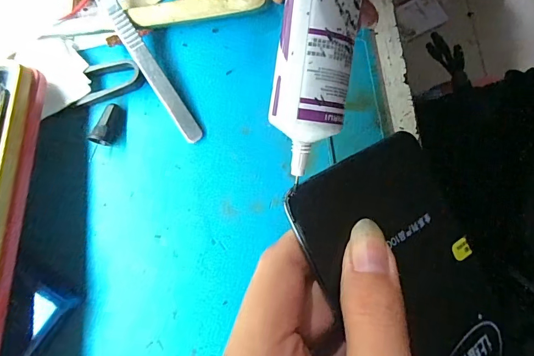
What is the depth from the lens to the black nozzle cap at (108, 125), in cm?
19.6
